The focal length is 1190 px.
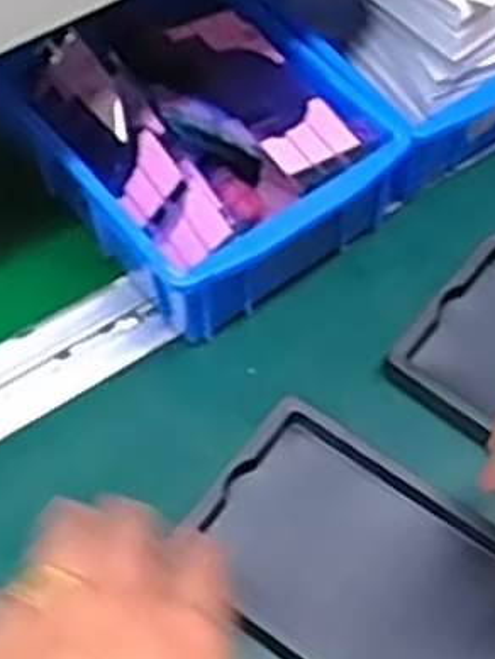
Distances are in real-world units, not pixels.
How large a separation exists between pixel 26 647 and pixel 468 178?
1.118ft

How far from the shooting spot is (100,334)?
569 millimetres

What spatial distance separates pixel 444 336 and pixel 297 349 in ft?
0.227

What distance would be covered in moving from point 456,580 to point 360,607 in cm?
4.2

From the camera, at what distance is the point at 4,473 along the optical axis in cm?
53.2

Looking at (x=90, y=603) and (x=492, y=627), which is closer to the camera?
(x=90, y=603)

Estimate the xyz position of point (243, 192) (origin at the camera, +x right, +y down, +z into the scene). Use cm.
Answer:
(-0.2, -6.3, 54.7)

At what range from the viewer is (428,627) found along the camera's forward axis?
0.495 metres

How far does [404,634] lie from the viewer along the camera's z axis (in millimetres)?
497

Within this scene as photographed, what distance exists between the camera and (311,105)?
0.544m

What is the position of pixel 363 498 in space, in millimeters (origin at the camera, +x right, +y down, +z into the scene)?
(51, 74, 517)

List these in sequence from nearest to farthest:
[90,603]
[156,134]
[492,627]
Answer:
[90,603] → [492,627] → [156,134]

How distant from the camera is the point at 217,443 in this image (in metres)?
0.536

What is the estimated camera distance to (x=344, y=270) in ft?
1.877

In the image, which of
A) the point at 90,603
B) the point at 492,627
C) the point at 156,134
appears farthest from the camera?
the point at 156,134

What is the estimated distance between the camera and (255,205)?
1.794ft

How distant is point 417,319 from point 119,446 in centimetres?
14.9

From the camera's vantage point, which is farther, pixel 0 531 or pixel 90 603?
pixel 0 531

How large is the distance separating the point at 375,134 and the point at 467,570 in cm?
19.8

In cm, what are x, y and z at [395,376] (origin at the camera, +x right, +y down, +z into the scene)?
(6.7, 2.1, 53.5)

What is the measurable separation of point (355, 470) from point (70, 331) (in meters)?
0.152

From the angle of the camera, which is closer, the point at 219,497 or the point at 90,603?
the point at 90,603

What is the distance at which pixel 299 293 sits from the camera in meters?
0.566
